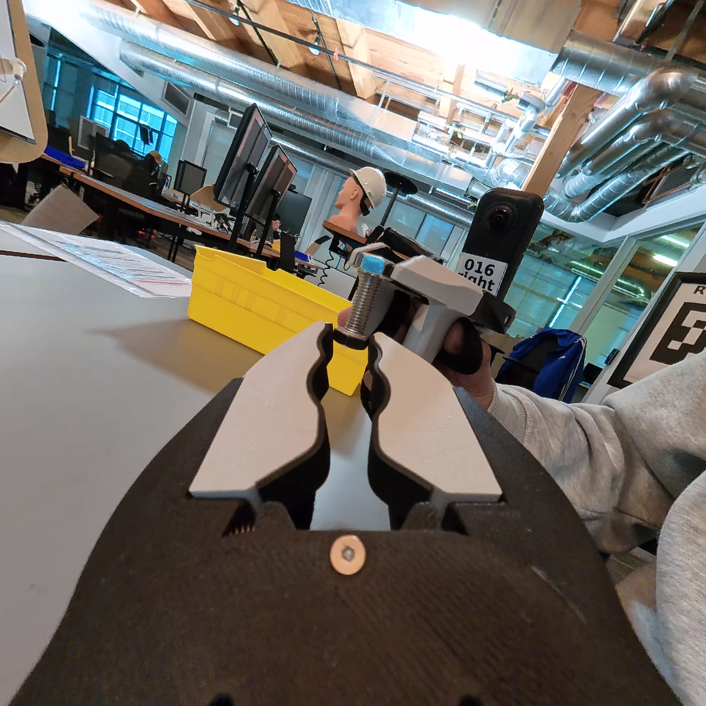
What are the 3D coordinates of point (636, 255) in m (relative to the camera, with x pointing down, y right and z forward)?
(-1.125, 3.277, 3.427)

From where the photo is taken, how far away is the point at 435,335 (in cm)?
15.7

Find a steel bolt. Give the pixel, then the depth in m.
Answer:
(363, 302), 0.128 m

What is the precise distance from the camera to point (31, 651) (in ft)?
0.330

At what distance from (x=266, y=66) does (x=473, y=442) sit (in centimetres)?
610.9

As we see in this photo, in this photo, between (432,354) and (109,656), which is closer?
(109,656)

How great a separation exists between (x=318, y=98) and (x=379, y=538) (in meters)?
5.665

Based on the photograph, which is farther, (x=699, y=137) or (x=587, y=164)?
(x=587, y=164)

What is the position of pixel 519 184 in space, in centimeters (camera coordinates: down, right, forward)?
(-197.9, 195.3, 346.9)

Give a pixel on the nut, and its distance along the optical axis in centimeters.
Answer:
(349, 339), 12.6 centimeters

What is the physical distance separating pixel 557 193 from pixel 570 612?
4.461 m

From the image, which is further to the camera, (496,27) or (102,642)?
(496,27)

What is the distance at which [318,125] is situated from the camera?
4.924 metres

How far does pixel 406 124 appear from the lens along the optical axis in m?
4.179

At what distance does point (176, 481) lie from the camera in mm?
66

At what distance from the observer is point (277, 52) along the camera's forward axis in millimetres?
4269

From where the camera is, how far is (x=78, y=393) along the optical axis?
0.705ft

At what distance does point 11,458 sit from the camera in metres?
0.155

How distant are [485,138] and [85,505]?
4.800m
